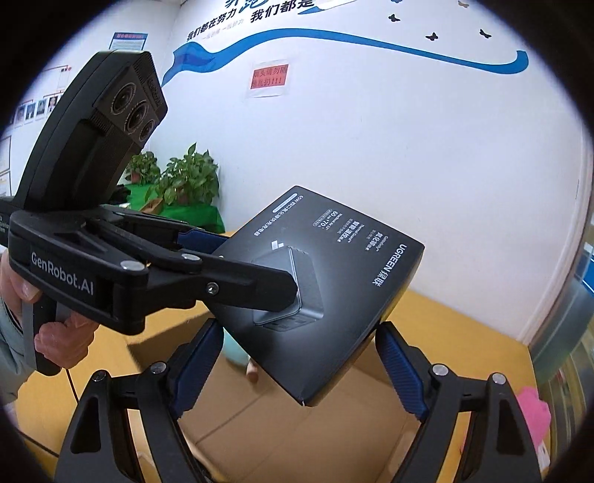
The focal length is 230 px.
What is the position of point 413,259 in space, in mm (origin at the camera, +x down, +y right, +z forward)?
(1, 58, 106)

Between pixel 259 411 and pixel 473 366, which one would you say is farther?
pixel 473 366

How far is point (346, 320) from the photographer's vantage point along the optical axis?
3.72 inches

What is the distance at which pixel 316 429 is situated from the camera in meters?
0.304

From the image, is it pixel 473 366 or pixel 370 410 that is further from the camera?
pixel 473 366

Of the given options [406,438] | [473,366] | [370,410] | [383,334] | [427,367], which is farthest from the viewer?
[473,366]

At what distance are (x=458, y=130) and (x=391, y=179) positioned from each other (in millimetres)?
311

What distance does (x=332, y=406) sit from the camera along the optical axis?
0.349 metres

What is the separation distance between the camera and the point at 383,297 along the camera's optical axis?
0.098 meters

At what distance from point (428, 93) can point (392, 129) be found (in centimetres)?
20.2

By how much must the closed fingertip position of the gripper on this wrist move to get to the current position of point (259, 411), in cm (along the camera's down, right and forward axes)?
(22.7, -6.7, 19.3)

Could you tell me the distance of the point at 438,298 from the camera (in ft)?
2.387

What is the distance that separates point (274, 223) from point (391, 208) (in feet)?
2.365

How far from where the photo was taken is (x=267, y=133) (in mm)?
940

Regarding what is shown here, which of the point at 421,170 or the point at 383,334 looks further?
the point at 421,170

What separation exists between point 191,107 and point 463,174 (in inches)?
62.89

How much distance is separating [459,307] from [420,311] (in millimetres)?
205

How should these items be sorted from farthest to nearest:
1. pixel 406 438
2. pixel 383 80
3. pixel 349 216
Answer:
pixel 383 80, pixel 406 438, pixel 349 216

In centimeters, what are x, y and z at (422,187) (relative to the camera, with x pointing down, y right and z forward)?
(-23.4, 41.8, 65.8)

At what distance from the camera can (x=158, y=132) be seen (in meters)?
1.515

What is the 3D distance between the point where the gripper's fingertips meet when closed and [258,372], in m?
0.331

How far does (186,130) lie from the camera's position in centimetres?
127.4

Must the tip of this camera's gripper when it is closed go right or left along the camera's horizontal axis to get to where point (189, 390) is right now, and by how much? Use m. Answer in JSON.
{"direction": "left", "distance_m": 0.042}

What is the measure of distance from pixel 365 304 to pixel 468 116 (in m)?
0.805

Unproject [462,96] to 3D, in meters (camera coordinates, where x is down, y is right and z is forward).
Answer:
(-0.529, 0.540, 0.458)

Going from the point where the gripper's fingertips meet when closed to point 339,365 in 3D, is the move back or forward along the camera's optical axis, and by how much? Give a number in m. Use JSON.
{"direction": "back", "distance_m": 0.044}

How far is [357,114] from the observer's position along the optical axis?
27.42 inches
